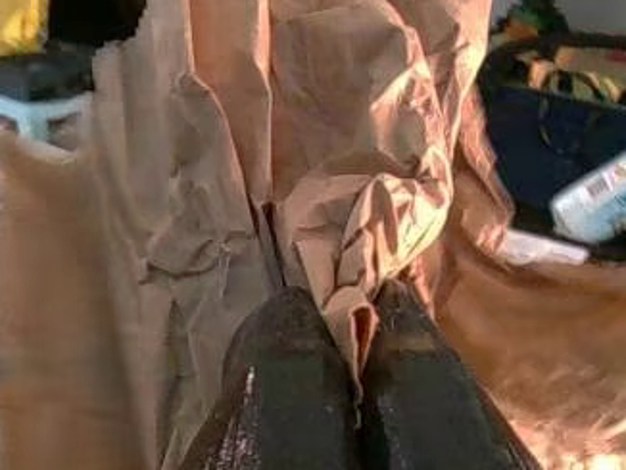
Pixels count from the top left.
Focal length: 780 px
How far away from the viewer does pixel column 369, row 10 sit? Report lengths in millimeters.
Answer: 121
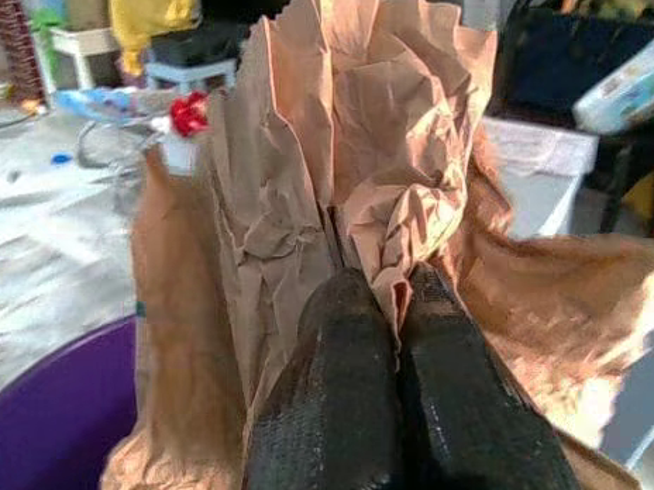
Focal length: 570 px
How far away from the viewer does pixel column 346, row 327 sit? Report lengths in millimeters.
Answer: 70
